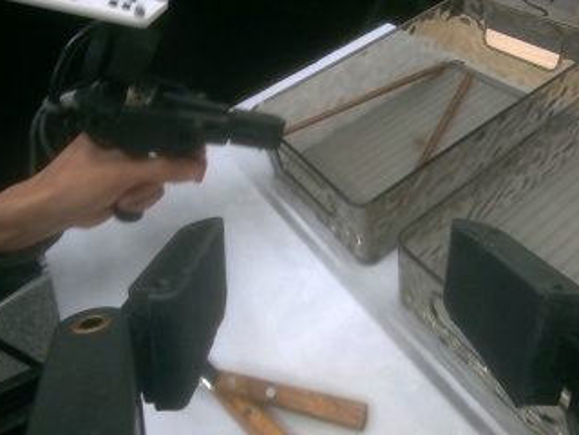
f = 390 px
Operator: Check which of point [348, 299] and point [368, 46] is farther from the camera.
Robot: point [368, 46]
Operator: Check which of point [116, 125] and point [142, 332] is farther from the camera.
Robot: point [116, 125]
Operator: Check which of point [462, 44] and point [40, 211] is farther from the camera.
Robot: point [462, 44]
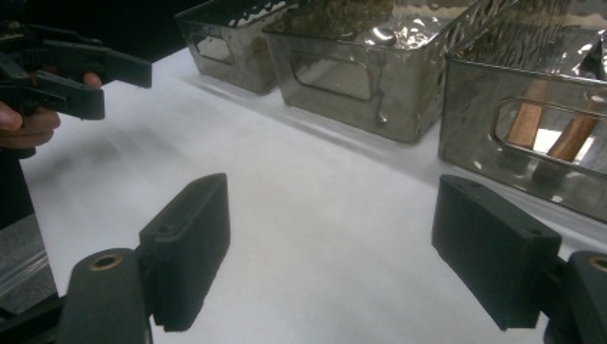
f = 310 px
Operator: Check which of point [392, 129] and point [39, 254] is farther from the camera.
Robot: point [39, 254]
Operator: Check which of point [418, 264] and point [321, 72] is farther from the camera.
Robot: point [321, 72]
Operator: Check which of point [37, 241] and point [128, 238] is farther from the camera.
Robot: point [37, 241]
